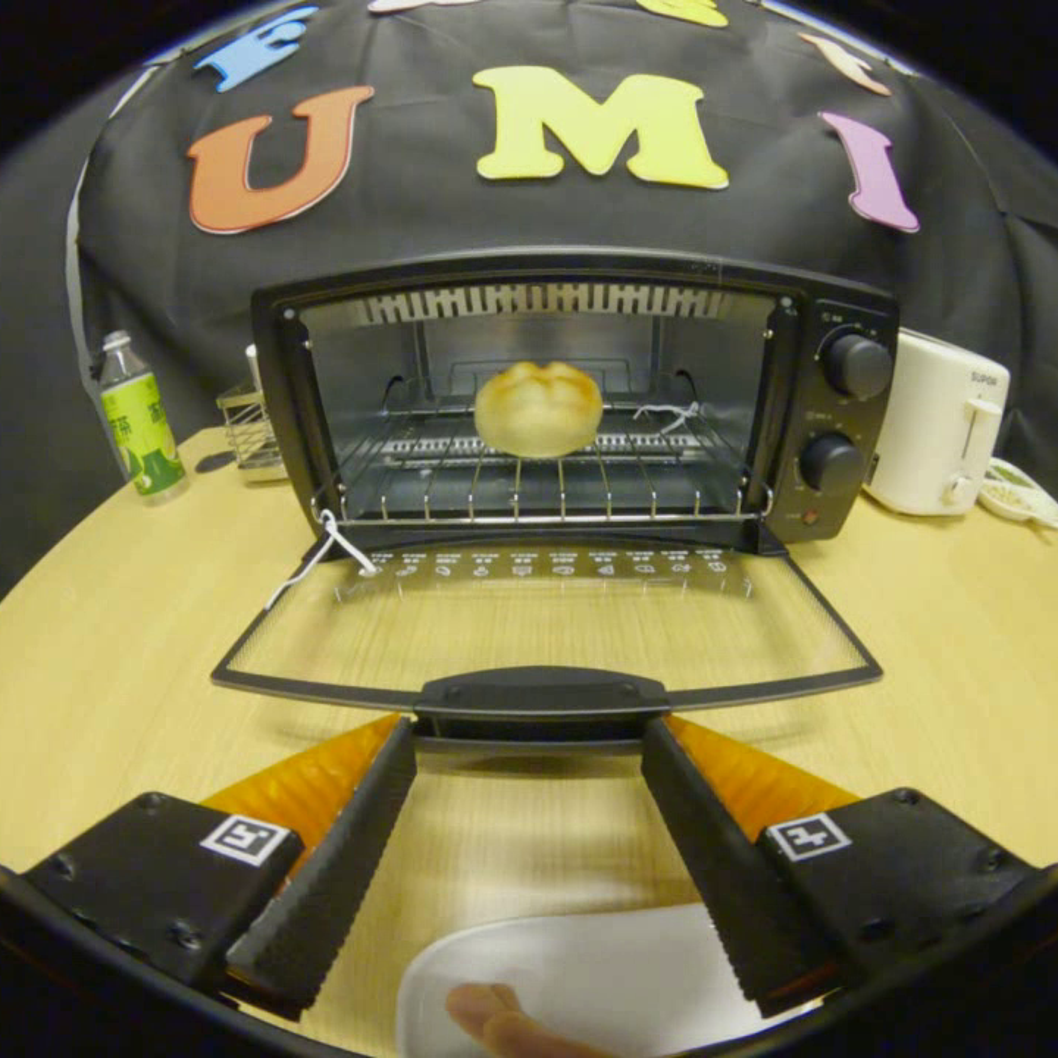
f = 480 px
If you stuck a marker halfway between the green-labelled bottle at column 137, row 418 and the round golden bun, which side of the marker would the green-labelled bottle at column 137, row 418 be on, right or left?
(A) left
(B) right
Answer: (A) left
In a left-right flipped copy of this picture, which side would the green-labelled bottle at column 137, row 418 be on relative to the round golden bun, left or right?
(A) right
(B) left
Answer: (A) right
